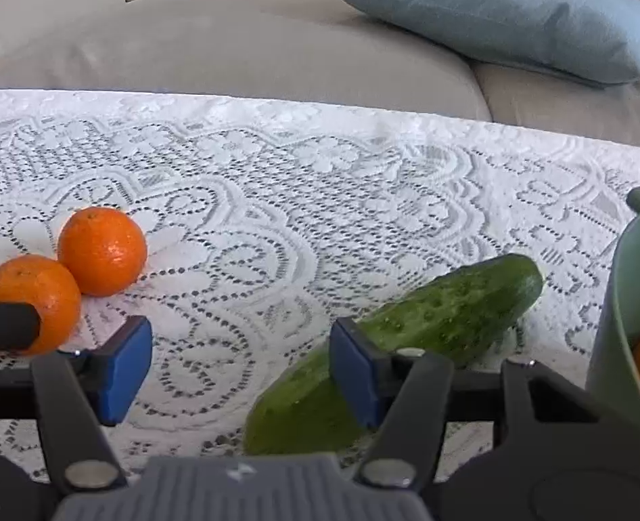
Operator: Which is the more faraway one, the surface at (323, 403) or the surface at (379, 314)? Use a full sentence.
Robot: Of the surface at (323, 403) and the surface at (379, 314), the more distant from the viewpoint is the surface at (379, 314).
Operator: Is the surface at (410, 202) at a shallower depth than the surface at (242, 28)? Return a boolean.
Robot: true
Operator: Depth reading at the surface at (132, 429)? Use a full sentence.
Robot: The z-distance from the camera to the surface at (132, 429) is 18.2 centimeters.
Operator: how far away is the surface at (7, 138) from the camera in this shot
Tell me briefly.
Robot: The surface at (7, 138) is at a depth of 38.0 centimeters.
